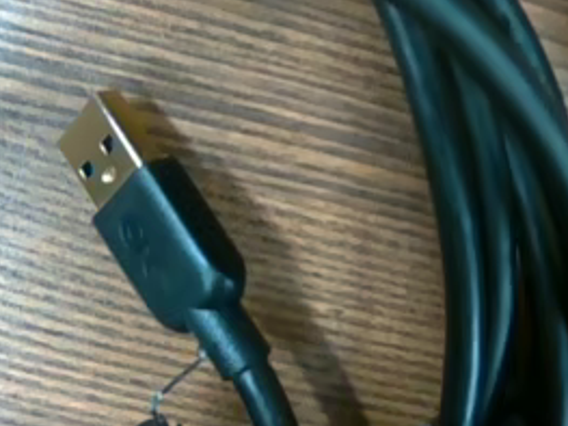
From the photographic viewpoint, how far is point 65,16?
101mm

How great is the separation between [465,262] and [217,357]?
3.8 centimetres

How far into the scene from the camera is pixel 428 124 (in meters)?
0.098

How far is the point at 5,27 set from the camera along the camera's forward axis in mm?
101

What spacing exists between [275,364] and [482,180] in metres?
0.044

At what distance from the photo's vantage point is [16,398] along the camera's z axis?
0.363 feet

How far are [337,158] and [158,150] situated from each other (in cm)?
2.7

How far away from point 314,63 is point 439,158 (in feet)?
0.079

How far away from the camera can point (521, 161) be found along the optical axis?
0.319 ft

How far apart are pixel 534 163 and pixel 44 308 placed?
75 mm

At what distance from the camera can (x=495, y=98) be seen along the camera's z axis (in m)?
0.088

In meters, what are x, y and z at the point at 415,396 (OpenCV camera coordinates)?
(0.022, 0.031, 0.117)

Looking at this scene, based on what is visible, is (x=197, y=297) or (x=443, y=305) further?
(x=443, y=305)

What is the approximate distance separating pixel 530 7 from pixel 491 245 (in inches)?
1.51

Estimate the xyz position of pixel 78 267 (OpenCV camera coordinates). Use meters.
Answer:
(-0.031, 0.008, 0.108)

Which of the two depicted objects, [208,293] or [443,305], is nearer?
[208,293]

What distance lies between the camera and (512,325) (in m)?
0.103

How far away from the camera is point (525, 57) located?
0.087m

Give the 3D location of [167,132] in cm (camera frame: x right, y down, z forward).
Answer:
(-1.7, -1.2, 10.6)

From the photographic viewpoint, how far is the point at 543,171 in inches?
3.63
